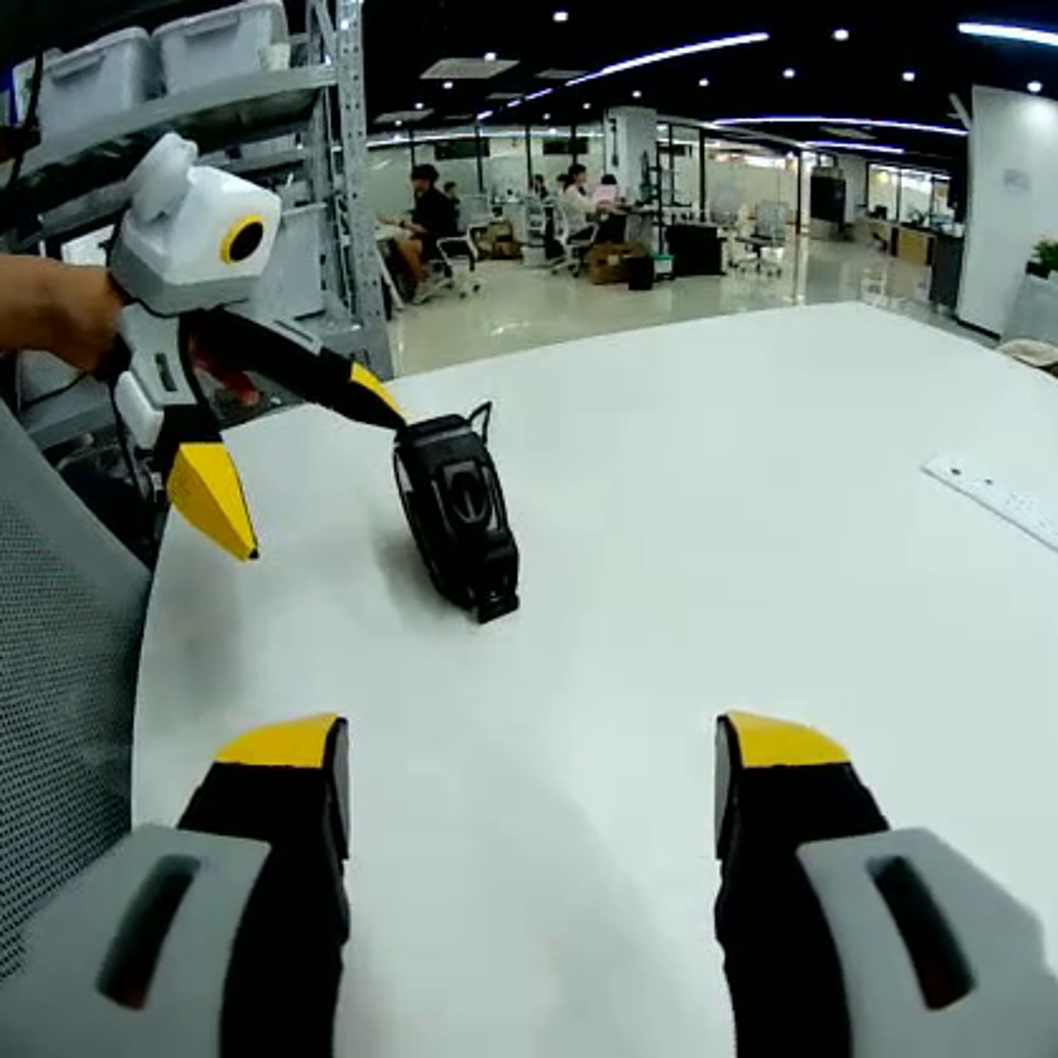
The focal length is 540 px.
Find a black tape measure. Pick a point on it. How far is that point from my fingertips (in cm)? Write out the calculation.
Where the fingertips would meet: pixel (553, 716), depth ≈ 12.5 cm
Black tape measure: pixel (445, 475), depth ≈ 25.9 cm
Forward = object depth − fingertip depth = 25.9 − 12.5 = 13.4 cm
Right of the fingertips ≈ -4.9 cm
Down from the fingertips ≈ -6.0 cm
Distance = √(forward² + right² + down²) = √(13.4² + (-4.9)² + (-6.0)²) = 15.5 cm
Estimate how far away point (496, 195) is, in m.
5.75
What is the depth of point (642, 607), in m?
0.27
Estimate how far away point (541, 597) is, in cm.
28.4
